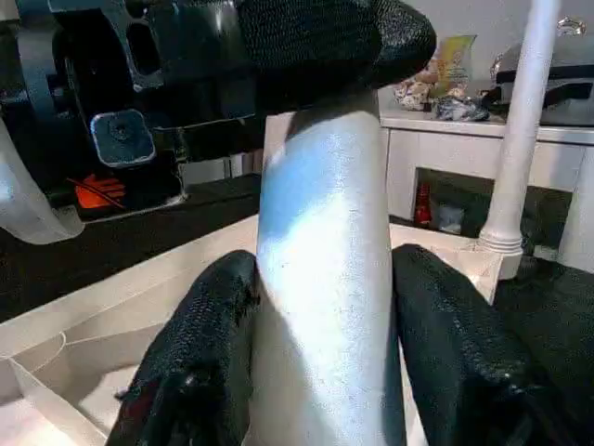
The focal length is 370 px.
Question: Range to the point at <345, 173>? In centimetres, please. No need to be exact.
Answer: 10 cm

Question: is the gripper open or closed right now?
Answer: It's closed around the thing between its fingers.

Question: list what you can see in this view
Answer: Black gripper fingers, a thick white cylinder, a thinner white post with a ringed base, a shallow white box or tray, a red bottle-like item, and a bag and other clutter on a counter.

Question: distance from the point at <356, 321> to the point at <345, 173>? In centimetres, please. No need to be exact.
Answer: 4 cm

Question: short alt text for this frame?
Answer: Black robot fingers holding a white cylinder

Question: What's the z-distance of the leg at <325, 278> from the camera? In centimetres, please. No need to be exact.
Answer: 9 cm

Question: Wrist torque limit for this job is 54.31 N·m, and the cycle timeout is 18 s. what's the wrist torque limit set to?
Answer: 54.31 N·m

